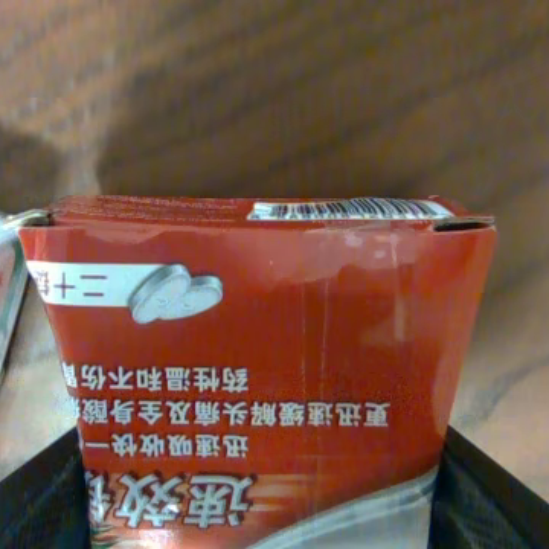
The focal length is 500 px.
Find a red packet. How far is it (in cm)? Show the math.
Pixel: (263, 319)
Edge pixels: (62, 372), (457, 374)
Apparent size = sqrt((457 - 62)^2 + (374 - 372)^2) = 395 px
Real size ≈ 5.6 cm
Depth = focal length * real size / apparent size = 500 * 5.6 / 395 = 7.1 cm
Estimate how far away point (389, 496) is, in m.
0.074
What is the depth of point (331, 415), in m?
0.069
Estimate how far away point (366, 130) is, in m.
0.095
